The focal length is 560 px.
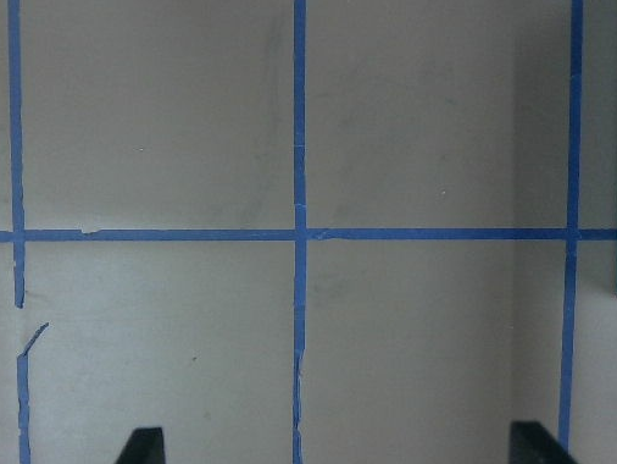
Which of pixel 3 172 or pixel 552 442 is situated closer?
pixel 552 442

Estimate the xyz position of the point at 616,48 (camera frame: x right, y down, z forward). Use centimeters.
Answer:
(26.6, -15.9, 49.0)

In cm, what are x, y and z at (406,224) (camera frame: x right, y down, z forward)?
(8.6, -0.7, 49.7)

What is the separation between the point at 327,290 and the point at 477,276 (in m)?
0.133

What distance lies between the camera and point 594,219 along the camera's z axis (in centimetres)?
50.1

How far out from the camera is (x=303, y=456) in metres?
0.510

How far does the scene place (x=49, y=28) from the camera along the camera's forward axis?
0.474 metres

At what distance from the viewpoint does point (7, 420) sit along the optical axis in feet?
1.639

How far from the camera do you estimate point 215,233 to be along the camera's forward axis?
0.492 m

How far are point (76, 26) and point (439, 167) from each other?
1.098 ft

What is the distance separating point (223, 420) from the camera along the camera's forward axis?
1.658 feet

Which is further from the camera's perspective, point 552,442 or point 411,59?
point 411,59

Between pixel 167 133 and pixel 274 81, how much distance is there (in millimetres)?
103

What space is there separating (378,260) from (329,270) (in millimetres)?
44

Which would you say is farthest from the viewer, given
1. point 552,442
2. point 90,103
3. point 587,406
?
point 587,406

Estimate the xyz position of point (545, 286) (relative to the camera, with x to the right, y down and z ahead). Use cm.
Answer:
(21.0, 4.8, 50.5)

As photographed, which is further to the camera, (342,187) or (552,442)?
(342,187)

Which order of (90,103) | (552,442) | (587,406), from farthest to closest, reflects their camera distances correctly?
(587,406) → (90,103) → (552,442)

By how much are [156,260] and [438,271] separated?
24.8 cm

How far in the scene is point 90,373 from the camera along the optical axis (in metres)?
0.498

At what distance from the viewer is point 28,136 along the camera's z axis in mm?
480

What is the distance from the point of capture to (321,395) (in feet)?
1.661

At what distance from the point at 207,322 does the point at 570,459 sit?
0.402 metres
